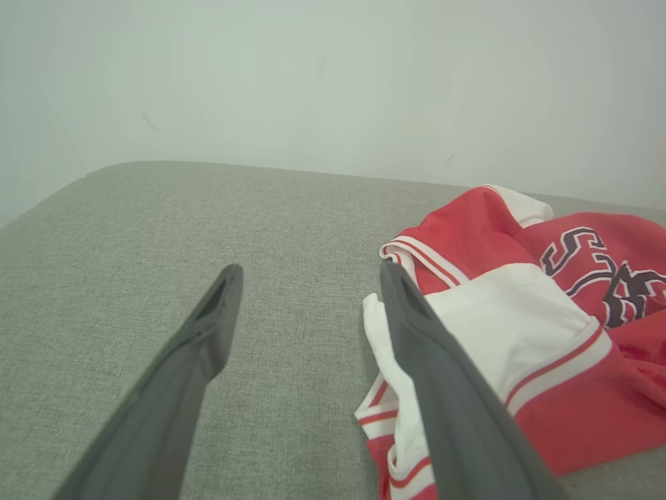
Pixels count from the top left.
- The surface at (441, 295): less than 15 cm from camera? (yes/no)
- No.
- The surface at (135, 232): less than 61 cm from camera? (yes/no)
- Yes.
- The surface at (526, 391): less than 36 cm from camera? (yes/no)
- Yes.
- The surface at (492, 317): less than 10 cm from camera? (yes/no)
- No.
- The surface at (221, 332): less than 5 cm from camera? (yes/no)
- No.
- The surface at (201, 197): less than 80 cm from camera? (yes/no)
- Yes.
